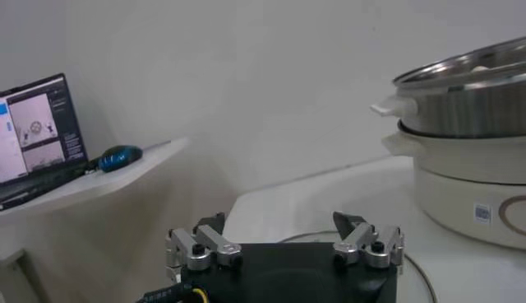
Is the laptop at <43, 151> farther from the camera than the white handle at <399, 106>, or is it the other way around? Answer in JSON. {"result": "laptop"}
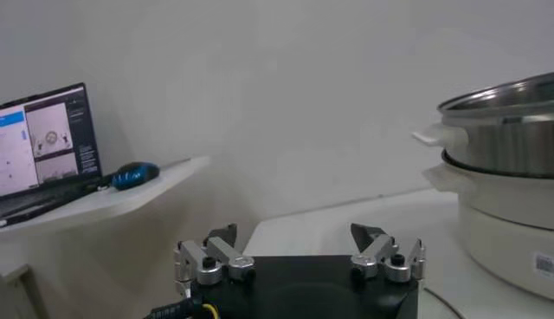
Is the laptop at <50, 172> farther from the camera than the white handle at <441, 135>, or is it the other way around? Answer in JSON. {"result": "laptop"}
